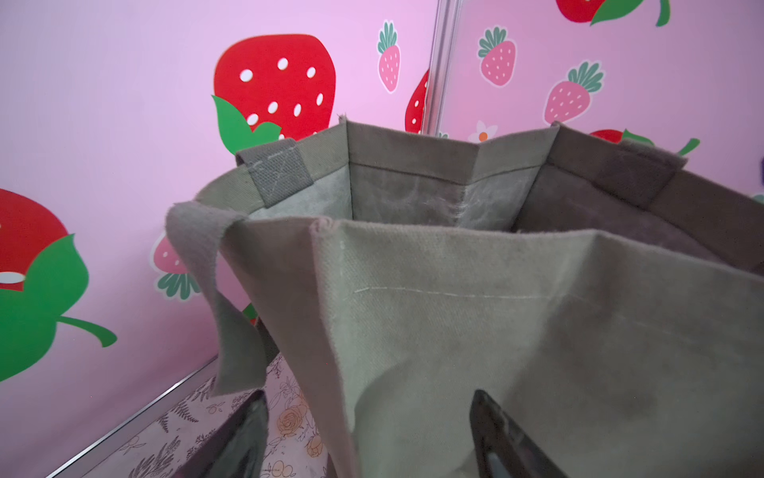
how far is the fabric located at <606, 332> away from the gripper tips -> The fabric located at <606, 332> sits 8.7 cm from the gripper's fingertips.
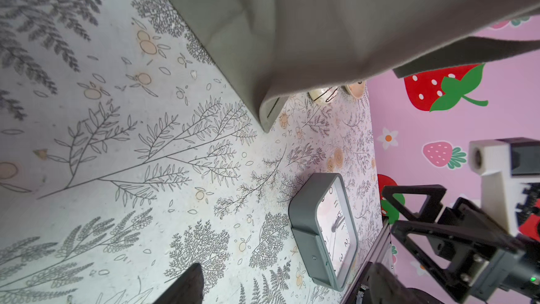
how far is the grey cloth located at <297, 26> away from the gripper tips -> The grey cloth located at <297, 26> sits 15.8 cm from the gripper's fingertips.
